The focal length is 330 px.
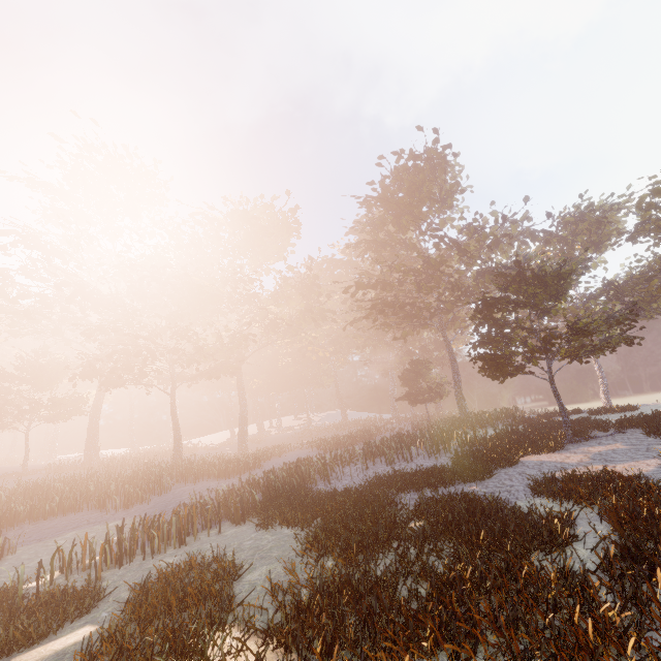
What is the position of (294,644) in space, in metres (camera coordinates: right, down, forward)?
(-0.49, 4.32, 4.54)

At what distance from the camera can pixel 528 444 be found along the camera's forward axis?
14.8 metres

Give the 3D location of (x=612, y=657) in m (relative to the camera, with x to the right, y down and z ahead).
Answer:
(3.06, 3.54, 3.58)

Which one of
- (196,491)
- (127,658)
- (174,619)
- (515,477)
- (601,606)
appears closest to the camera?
(601,606)

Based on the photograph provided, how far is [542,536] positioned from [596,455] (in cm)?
789

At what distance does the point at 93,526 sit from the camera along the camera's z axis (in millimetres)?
18219

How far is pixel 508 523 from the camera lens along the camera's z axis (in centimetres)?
731

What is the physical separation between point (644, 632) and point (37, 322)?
48351mm

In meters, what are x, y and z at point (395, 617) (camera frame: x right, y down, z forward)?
(0.88, 3.91, 4.51)

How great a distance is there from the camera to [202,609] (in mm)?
6199

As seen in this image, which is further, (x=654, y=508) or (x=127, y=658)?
(x=654, y=508)

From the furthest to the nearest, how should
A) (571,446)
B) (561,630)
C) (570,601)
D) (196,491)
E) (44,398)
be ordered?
(44,398)
(196,491)
(571,446)
(570,601)
(561,630)

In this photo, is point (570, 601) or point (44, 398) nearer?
point (570, 601)

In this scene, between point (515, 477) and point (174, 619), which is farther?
point (515, 477)

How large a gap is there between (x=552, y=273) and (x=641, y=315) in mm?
24803

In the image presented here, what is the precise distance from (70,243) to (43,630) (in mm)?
36603

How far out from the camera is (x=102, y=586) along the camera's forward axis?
8.68 meters

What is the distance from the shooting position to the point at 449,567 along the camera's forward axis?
5.63 m

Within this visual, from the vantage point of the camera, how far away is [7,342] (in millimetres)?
54375

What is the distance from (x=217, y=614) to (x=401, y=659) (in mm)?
3243

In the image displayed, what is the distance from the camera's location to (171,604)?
651cm

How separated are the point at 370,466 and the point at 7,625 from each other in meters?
15.4

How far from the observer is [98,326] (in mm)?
31281
